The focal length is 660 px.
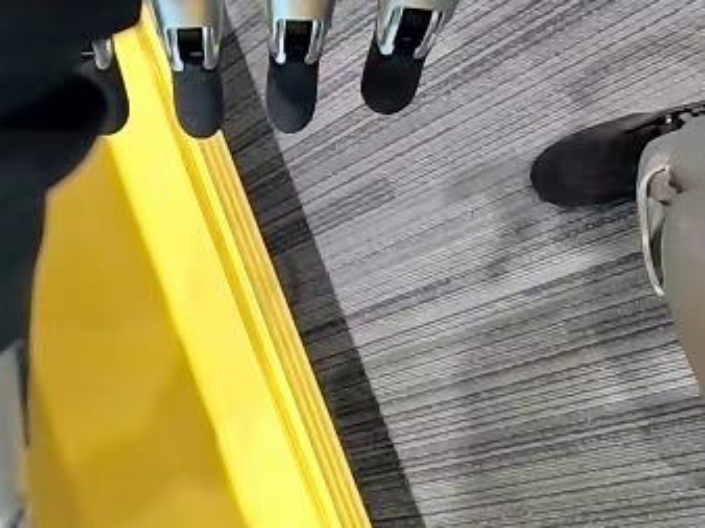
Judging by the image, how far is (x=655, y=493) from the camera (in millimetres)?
595

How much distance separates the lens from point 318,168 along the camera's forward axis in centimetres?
65.7

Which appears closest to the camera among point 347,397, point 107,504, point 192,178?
point 192,178

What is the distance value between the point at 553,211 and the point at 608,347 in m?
0.121

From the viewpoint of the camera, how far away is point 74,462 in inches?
22.58

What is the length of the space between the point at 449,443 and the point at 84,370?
0.345m

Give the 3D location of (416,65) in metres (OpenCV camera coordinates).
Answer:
(0.015, -0.049, 0.163)

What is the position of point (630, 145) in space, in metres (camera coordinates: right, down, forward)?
(0.219, -0.096, 0.555)

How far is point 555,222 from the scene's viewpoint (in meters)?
0.590

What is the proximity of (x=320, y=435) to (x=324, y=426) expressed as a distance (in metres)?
0.011

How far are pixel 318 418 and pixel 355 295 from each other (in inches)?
7.41

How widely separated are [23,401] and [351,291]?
0.593 m

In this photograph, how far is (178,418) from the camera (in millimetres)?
511

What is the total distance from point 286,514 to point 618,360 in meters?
0.305

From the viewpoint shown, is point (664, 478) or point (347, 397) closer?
point (664, 478)

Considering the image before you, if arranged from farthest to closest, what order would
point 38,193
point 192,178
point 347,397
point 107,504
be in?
point 347,397 → point 107,504 → point 192,178 → point 38,193

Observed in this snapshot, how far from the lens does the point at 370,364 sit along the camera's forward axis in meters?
0.668

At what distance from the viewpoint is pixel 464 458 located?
64.8 cm

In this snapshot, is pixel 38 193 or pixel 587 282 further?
pixel 587 282

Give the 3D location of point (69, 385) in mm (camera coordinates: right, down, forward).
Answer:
(-249, 107, 560)

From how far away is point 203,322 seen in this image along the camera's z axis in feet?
1.590

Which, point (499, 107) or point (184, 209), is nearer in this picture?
point (184, 209)

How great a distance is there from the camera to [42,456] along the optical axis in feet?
1.943
